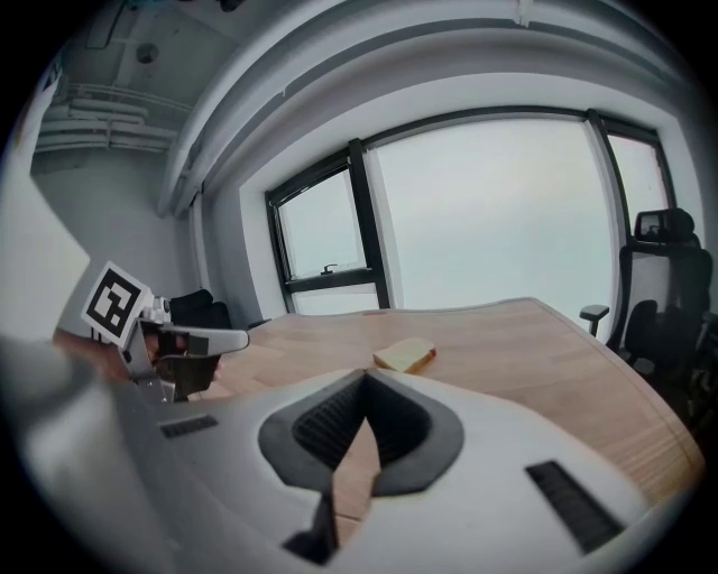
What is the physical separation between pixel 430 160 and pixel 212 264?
80.74 inches

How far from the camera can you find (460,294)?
0.937 m

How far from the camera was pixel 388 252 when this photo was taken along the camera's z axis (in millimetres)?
1062

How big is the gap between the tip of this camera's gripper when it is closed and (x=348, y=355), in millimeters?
386

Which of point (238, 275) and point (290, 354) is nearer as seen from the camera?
point (290, 354)

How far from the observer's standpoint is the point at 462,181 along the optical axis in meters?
0.799

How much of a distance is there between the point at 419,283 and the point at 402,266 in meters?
0.151

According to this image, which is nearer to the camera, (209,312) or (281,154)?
(281,154)

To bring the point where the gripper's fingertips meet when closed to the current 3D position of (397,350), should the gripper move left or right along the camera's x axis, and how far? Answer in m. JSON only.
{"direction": "right", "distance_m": 0.094}

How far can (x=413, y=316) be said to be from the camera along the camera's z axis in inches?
25.81

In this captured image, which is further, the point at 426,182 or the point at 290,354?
the point at 426,182

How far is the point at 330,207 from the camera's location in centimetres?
117.9

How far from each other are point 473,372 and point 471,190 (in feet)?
3.136

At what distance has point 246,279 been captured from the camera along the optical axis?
47.70 inches

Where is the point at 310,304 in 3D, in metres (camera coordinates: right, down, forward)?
(-0.458, 0.182, 1.432)

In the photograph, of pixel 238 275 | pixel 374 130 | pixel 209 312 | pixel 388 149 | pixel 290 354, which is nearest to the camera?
pixel 290 354

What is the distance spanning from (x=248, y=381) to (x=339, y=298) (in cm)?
93.9

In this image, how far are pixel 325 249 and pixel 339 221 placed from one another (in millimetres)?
239

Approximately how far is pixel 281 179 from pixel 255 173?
251 millimetres

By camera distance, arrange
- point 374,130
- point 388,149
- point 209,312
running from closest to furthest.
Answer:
point 374,130, point 388,149, point 209,312

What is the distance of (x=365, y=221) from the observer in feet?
3.278

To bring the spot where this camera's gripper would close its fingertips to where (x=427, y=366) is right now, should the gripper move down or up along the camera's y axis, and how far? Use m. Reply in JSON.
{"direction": "down", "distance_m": 0.132}

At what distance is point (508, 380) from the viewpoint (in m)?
0.226

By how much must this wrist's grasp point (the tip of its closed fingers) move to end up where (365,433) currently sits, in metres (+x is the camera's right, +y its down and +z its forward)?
(0.011, 0.178, 0.104)

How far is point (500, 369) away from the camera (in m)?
0.260

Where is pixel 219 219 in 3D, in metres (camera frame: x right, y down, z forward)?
(-1.368, -0.615, 1.273)

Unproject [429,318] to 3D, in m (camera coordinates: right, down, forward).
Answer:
(0.247, 0.132, 0.600)
